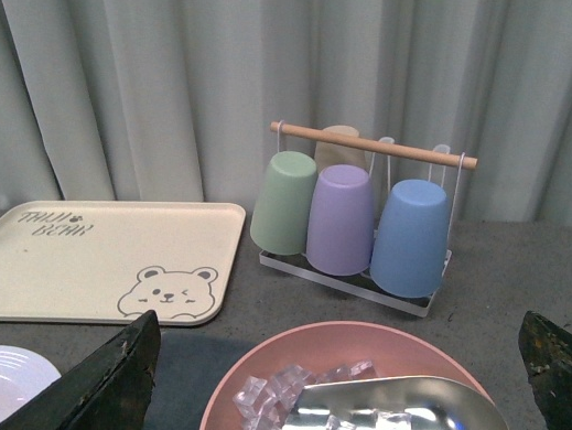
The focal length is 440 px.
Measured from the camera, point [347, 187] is 17.6 in away.
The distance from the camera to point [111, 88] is 25.1 in.
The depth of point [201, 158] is 27.3 in.
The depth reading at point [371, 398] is 12.2 in.
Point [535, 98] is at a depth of 24.0 in.
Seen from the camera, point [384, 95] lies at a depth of 24.4 in.
